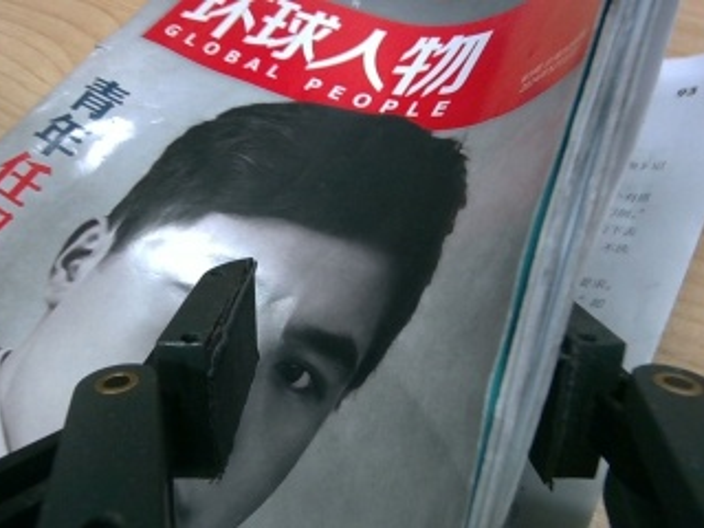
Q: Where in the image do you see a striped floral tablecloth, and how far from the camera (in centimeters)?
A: Not found
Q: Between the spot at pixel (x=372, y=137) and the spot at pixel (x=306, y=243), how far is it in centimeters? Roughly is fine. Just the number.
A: 5
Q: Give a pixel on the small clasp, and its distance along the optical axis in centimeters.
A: Not in this picture
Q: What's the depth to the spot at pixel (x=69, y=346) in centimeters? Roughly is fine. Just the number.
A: 12
